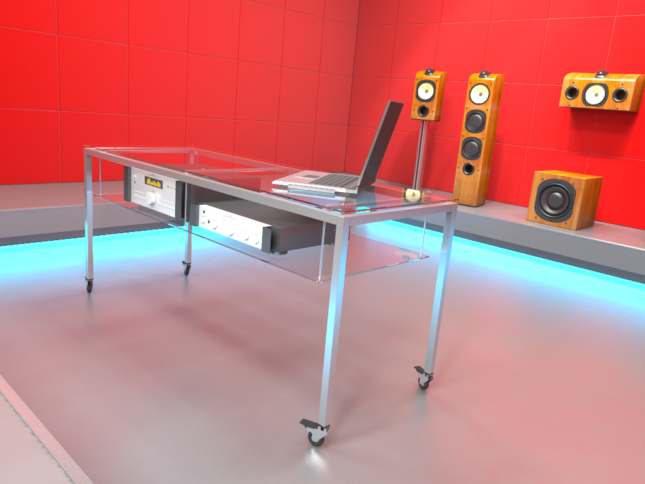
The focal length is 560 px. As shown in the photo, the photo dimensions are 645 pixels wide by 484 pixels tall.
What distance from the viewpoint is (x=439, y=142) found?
5.22 meters

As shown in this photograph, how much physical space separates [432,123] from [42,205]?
3.46 meters

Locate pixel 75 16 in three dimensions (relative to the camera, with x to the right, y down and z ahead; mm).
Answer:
(-1679, -1529, 3794)

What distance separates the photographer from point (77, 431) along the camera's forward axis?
1572 millimetres

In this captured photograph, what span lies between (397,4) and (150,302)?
13.4 ft

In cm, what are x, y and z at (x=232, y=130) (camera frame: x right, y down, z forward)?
(-79, -99, 493)

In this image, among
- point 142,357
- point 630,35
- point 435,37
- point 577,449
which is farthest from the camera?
point 435,37

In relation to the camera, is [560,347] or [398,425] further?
[560,347]

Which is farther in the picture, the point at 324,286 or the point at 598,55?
the point at 598,55

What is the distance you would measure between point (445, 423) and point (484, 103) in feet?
10.2

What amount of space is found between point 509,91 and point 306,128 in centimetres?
194

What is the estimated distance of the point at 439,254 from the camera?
3892mm

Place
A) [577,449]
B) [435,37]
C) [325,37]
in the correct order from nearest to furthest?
[577,449] → [435,37] → [325,37]

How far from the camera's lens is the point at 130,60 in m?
4.13

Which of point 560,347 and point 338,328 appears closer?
point 338,328

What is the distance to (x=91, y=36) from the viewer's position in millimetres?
3896

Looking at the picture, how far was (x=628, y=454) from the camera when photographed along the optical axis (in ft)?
5.56

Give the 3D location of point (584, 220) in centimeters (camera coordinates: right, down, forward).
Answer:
(185, -15, 394)

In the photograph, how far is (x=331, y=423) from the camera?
1.72m

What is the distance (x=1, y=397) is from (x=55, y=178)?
3.03 meters

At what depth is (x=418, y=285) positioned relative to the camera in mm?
3159

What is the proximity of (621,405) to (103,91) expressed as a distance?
12.3 ft

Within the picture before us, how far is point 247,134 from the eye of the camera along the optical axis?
199 inches
